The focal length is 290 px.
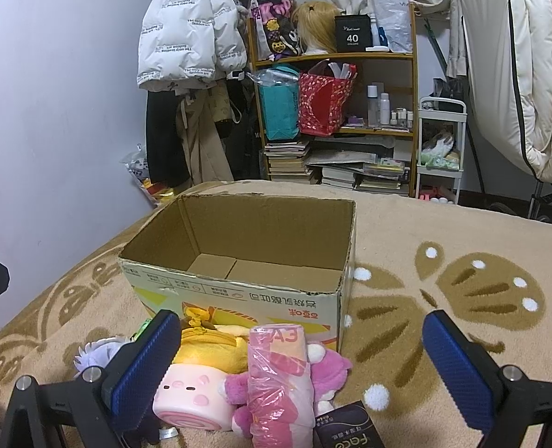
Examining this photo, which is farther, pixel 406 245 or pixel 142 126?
pixel 142 126

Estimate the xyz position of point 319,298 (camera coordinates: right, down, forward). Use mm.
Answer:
(34, 59, 220)

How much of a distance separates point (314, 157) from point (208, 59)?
0.637 metres

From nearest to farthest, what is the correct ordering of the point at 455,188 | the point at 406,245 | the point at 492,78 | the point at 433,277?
the point at 433,277, the point at 406,245, the point at 492,78, the point at 455,188

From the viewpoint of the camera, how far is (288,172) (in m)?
1.304

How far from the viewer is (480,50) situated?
635 mm

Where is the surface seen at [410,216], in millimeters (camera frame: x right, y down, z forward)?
(249, -15, 493)

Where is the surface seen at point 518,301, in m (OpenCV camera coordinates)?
(0.314, 0.101, 0.265)

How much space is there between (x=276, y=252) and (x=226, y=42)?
0.975 metres

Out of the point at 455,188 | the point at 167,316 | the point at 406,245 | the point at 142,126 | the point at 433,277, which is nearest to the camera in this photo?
the point at 167,316

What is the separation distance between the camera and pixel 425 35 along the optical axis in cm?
97.2

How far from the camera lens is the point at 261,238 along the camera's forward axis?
39.0cm

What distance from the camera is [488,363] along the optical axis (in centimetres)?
6.0

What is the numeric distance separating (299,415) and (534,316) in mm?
312

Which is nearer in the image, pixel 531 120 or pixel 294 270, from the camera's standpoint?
pixel 294 270

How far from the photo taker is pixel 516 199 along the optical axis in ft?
3.605

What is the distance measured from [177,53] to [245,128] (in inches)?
22.02

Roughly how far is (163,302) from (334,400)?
0.210m

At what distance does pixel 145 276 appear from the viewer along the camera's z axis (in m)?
0.278

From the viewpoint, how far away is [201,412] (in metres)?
0.193

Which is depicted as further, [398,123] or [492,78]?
[398,123]

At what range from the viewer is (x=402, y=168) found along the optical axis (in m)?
1.133

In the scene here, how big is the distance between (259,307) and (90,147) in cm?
127.5
